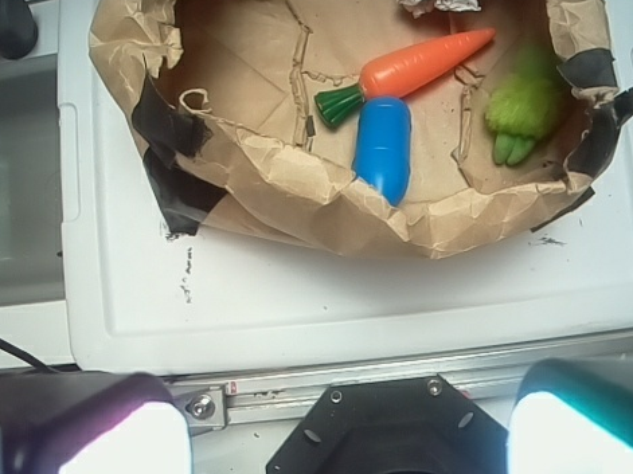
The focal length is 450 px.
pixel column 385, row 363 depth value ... 29.1cm.
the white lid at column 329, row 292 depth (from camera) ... 29.5cm.
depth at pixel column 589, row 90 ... 18.9cm.
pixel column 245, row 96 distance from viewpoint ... 30.6cm.
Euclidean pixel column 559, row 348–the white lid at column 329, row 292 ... 15.9cm.
